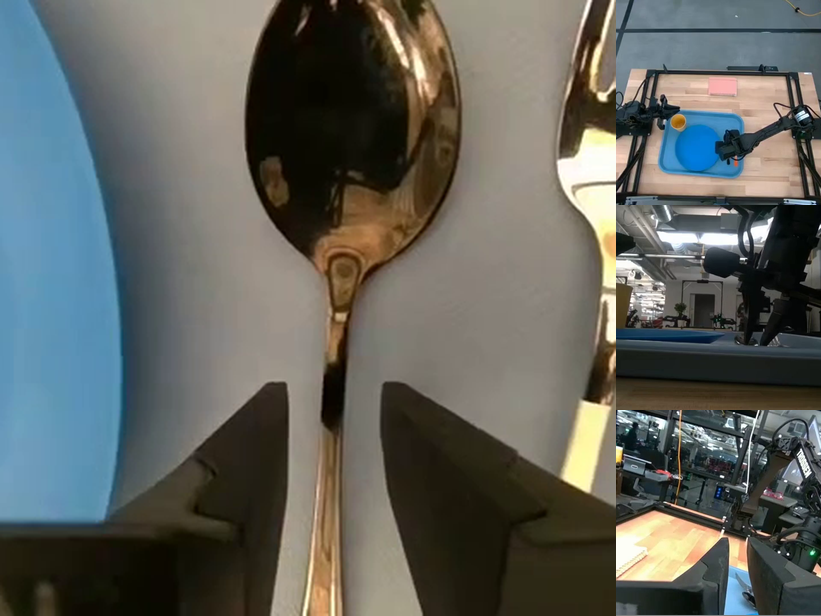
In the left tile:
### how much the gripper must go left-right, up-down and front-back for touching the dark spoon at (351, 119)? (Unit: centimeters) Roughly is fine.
right: 0 / up: 5 / forward: 1

